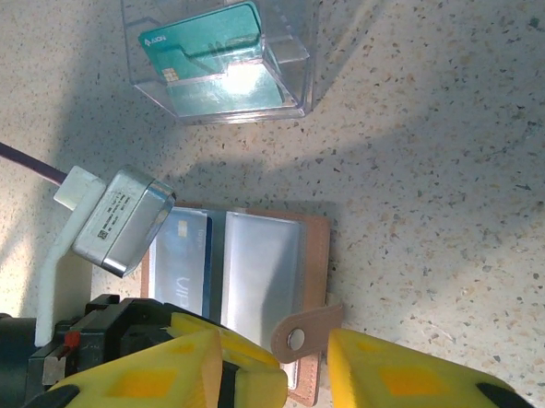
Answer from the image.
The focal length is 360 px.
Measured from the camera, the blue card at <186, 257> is 242mm away.
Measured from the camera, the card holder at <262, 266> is 207mm away.
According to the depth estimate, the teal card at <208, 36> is 197mm from the camera.
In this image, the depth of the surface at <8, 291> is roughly 423mm.
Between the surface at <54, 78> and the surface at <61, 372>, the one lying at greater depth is the surface at <54, 78>.
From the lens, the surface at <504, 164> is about 157mm away.
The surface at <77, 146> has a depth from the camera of 341mm.
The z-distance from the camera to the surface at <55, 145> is 363mm.
